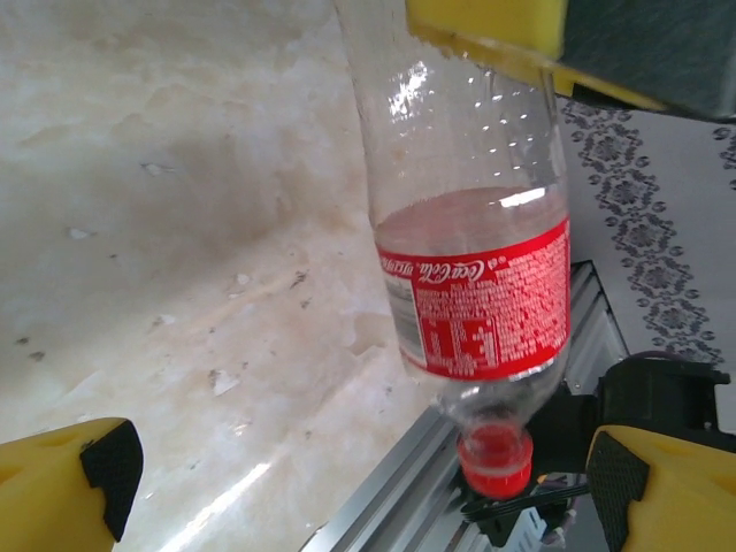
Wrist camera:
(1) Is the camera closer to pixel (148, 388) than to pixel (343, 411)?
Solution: Yes
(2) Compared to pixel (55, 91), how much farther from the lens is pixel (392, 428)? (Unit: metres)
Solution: 0.096 metres
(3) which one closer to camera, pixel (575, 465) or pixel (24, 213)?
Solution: Pixel (24, 213)
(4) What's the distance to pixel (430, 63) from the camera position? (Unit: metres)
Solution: 0.120 metres
